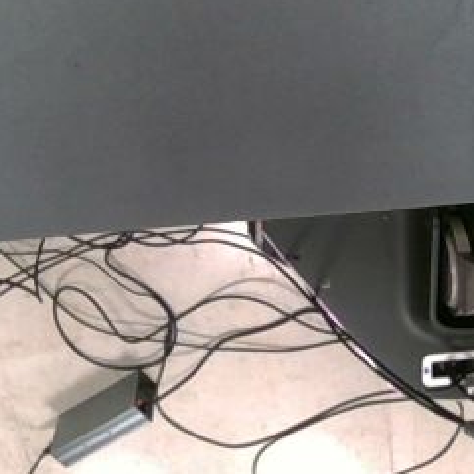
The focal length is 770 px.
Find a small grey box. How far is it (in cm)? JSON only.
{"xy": [119, 409], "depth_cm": 140.0}
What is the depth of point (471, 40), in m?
0.249
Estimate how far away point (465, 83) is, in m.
0.257
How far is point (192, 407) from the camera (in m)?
1.519
